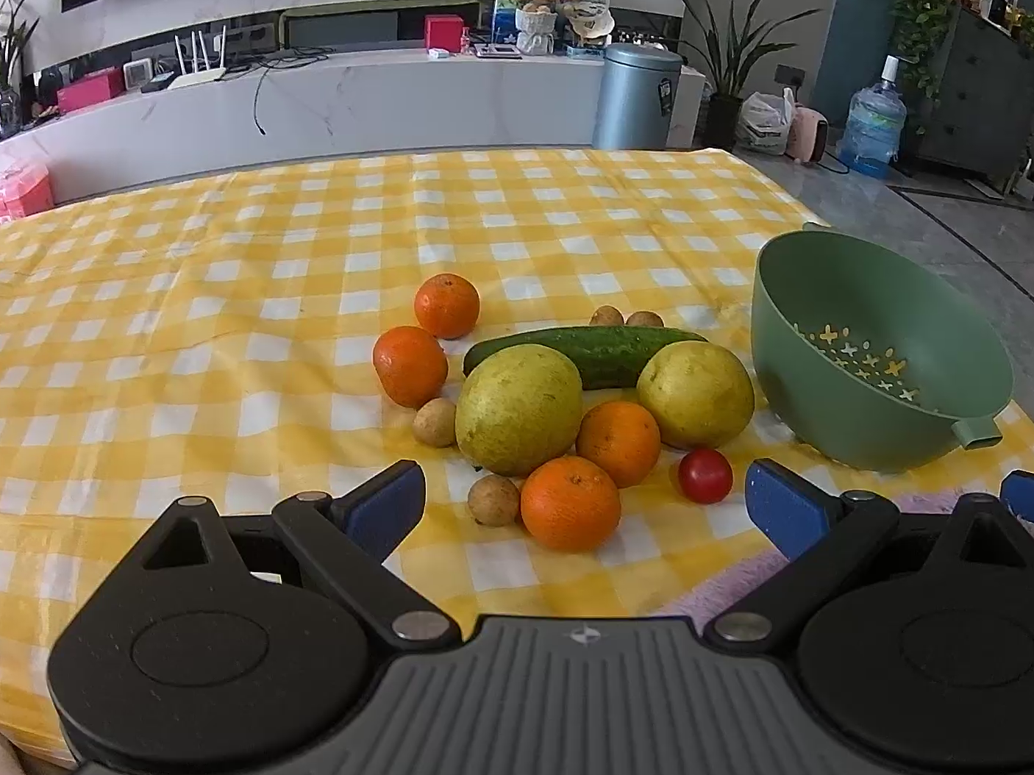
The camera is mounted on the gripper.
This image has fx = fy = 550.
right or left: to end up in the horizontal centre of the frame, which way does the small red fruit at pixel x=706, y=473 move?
left
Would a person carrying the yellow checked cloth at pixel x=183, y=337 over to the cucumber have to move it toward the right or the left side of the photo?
right
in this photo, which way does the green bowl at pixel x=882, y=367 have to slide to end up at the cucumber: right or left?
left
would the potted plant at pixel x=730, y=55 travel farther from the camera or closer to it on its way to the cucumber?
closer
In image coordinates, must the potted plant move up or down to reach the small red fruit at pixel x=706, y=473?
down
